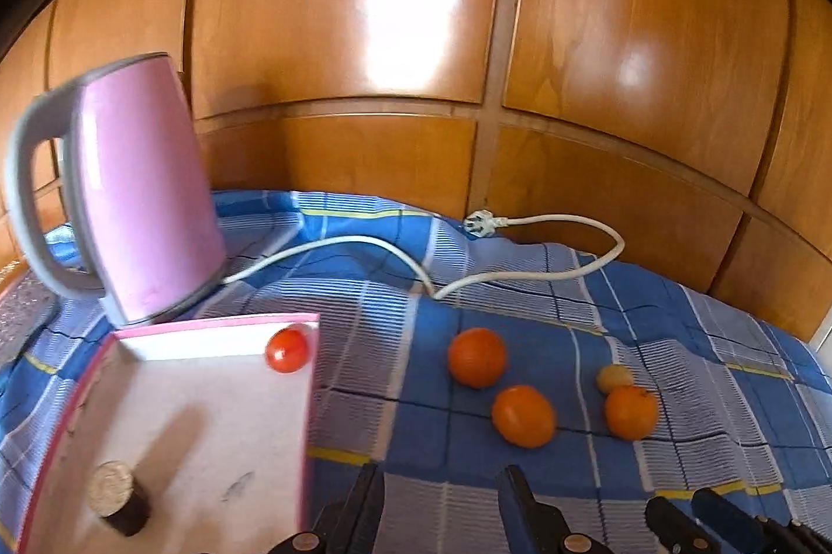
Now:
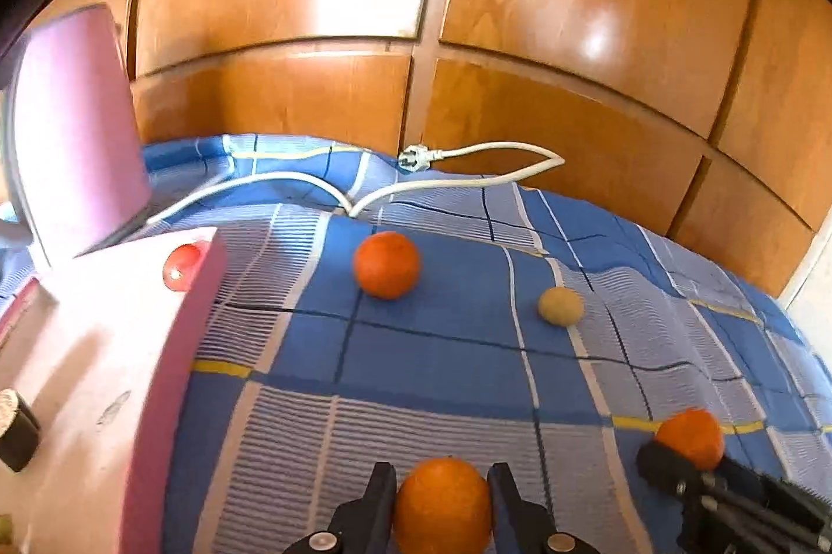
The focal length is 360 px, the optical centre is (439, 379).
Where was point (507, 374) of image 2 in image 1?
[576, 458]
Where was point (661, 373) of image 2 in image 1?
[697, 443]
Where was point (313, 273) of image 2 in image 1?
[408, 361]
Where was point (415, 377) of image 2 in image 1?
[506, 464]
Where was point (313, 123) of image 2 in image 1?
[381, 182]
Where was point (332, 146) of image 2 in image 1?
[401, 209]
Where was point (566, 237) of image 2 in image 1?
[622, 308]
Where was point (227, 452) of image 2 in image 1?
hidden
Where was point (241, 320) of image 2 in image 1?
[349, 407]
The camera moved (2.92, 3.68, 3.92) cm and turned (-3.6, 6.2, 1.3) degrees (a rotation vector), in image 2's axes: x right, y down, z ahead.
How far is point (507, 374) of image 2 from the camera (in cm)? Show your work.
Match in image 1: (576, 458)
Lens distortion: too large to triangulate
Depth ≈ 18.5 cm
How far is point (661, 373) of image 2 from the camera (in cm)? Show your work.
Match in image 1: (697, 443)
Lens distortion: too large to triangulate
Depth ≈ 20.9 cm
